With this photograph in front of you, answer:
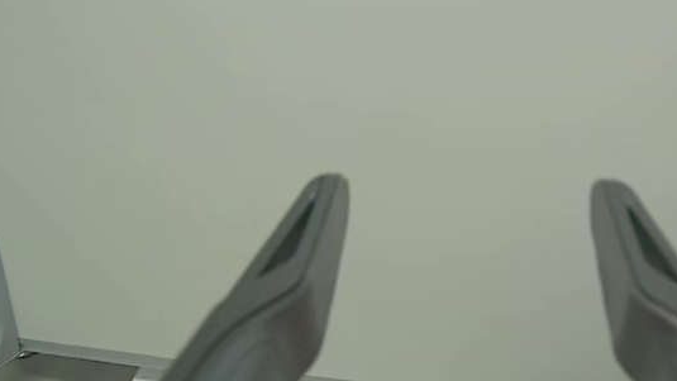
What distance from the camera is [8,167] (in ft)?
3.07

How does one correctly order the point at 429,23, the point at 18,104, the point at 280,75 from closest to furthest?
the point at 429,23 → the point at 280,75 → the point at 18,104

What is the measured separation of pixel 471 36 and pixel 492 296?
1.059 ft

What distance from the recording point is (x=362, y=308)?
0.83 m

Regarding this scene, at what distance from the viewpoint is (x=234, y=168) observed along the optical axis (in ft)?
2.69

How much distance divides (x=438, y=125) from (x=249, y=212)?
27.5 cm

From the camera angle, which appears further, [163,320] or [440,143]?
[163,320]

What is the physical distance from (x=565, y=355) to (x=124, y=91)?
64.1 cm

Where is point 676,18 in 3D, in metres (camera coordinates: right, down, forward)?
(0.344, -0.178, 0.580)

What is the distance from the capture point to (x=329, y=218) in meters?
0.10

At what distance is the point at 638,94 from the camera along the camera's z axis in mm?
619

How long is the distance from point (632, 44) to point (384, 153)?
30.9 centimetres

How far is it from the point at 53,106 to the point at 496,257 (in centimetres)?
59.4

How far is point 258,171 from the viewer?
80.8cm

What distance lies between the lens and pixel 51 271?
3.205 feet

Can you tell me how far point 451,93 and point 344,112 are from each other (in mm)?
130

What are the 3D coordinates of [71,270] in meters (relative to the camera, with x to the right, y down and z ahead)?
(-0.366, 0.111, 0.965)

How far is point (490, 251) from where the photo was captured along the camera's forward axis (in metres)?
0.74

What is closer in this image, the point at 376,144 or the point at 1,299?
the point at 376,144

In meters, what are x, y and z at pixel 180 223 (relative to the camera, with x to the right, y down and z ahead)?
(-0.202, 0.043, 0.875)

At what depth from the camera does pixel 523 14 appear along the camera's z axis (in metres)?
0.63

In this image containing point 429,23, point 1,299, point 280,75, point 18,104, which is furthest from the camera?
point 1,299

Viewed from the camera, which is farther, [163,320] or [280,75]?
[163,320]
